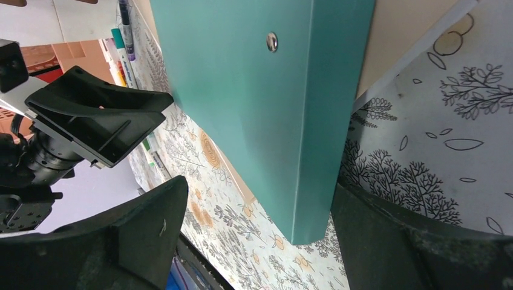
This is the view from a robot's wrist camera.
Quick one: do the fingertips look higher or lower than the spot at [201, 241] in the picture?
higher
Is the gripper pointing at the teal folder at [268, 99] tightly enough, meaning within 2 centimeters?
no
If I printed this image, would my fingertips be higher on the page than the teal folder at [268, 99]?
no
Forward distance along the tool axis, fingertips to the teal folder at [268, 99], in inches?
0.7 inches
